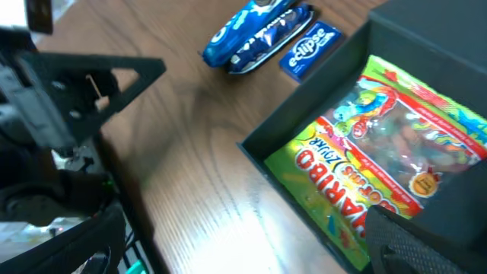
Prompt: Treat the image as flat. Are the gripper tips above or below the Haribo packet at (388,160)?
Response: below

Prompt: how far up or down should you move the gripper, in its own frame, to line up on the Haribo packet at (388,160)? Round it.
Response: down by 0.05 meters

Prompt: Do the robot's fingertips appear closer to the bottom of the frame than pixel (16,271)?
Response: no

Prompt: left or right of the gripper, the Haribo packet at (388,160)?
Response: right

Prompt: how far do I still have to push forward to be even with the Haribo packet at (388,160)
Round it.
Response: approx. 0.14 meters

